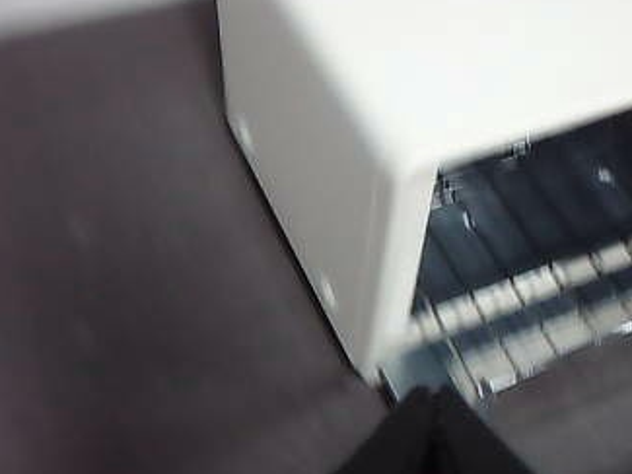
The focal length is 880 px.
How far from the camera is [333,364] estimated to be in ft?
1.631

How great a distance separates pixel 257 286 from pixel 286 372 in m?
0.060

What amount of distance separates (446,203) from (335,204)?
6.50 inches

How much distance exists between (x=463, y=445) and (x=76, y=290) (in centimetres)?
44.6

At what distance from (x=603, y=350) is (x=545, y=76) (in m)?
0.223

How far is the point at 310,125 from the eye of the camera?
39.1 centimetres

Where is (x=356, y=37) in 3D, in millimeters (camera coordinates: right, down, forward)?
(16, -80, 354)

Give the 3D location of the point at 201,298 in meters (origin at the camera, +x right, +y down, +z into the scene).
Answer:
(-0.065, 0.035, 0.523)

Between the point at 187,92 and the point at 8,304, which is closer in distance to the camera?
the point at 8,304

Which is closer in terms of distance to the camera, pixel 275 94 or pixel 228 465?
pixel 275 94

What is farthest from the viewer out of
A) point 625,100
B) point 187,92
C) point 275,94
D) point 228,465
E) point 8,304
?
point 187,92

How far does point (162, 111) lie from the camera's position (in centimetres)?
61.2

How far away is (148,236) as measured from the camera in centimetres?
54.9

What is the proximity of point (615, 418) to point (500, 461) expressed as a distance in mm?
410

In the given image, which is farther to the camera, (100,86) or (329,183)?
(100,86)

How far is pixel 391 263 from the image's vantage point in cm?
36.7

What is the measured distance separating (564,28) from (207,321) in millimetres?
264

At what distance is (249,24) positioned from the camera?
1.397ft

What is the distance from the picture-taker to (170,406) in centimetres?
48.3

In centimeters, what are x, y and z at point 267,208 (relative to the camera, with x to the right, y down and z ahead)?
(-3.0, -1.8, 56.3)

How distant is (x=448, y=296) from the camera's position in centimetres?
48.1

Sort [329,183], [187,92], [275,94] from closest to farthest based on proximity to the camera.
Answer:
[329,183], [275,94], [187,92]

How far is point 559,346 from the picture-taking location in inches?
19.32
